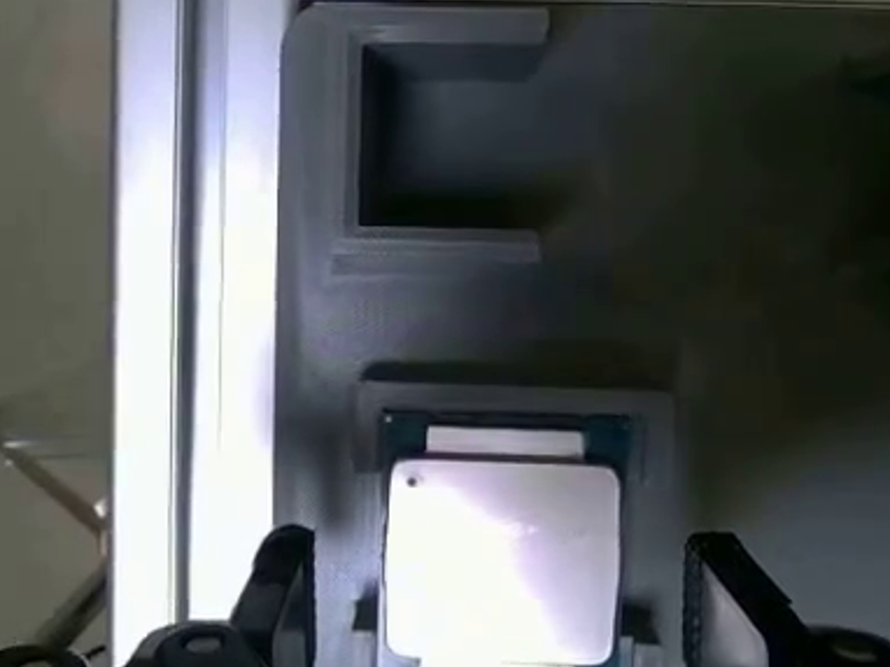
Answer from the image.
How wide should I open the fingers to get around the square silver-topped cpu (inches)? Tell me briefly.
The square silver-topped cpu is approximately 1.6 inches in width.
If I'm looking through this camera, how far away is the square silver-topped cpu (inches)? Tell me briefly.
The square silver-topped cpu lies at roughly 6.3 inches from the camera.
